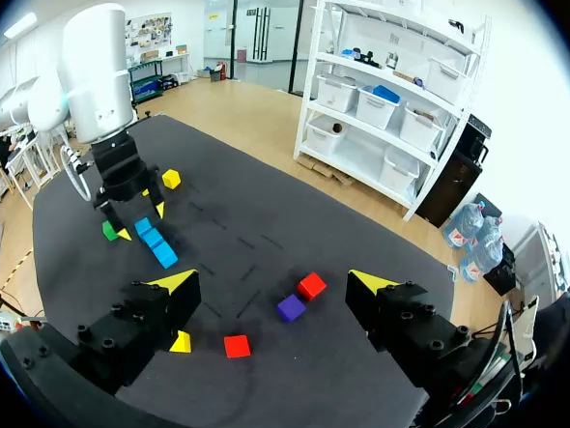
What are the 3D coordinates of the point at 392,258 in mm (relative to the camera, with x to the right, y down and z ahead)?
(221, 94, 373)

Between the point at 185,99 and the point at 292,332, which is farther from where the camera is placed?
the point at 185,99

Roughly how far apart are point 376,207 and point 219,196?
4.511 feet

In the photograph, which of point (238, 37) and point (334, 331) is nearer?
point (334, 331)

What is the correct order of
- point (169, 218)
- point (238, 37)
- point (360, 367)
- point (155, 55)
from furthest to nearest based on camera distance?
point (238, 37), point (155, 55), point (169, 218), point (360, 367)

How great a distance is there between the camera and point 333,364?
238mm

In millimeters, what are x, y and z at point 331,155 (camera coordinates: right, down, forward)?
(385, -479, 1595)

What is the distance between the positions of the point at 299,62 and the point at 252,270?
334.1 centimetres

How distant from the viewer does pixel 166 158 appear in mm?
494

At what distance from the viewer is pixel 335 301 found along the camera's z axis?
0.308 metres

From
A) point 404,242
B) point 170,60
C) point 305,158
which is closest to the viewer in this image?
point 404,242

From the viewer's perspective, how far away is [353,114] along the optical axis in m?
1.274

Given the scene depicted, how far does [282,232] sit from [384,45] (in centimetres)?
172.2

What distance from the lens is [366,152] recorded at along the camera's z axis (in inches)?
66.53

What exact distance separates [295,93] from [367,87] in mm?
2071

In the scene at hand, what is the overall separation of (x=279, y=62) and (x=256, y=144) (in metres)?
2.050

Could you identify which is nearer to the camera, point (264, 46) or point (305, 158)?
point (305, 158)

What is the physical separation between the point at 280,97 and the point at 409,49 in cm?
216.4

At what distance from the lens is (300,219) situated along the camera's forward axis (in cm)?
41.4

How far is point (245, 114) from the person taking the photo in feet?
7.350

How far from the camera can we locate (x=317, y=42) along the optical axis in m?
1.013

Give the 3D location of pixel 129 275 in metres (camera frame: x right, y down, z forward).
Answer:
(-0.276, 0.116, 0.277)

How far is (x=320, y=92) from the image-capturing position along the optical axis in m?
1.280
